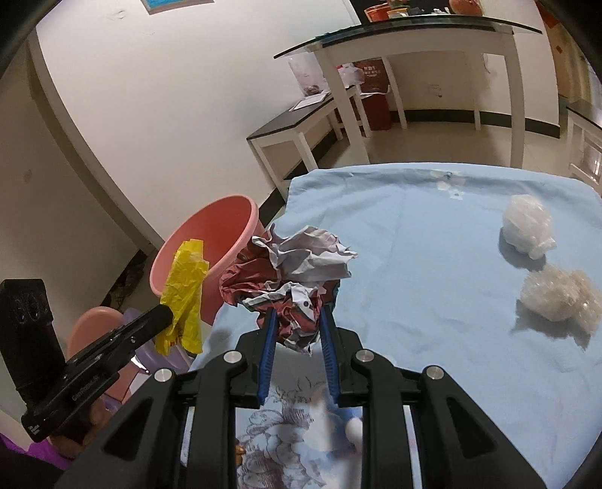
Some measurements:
I'm checking: the crumpled red-and-white paper ball @ (x=290, y=278) further than 3 inches from the camera? True or false?
True.
how about the worktop @ (x=433, y=233), is it farther than 20 inches from the camera
True or false?
False.
Looking at this photo, what's the depth of point (x=205, y=296)?
11.2 inches.
Point (x=306, y=201) is how far from the camera?
13.2 inches.
Determine the distance from the worktop @ (x=433, y=233) to point (x=306, y=201).
7.4 inches.
Looking at this photo, what's the depth of point (x=182, y=228)?
16.7 inches.
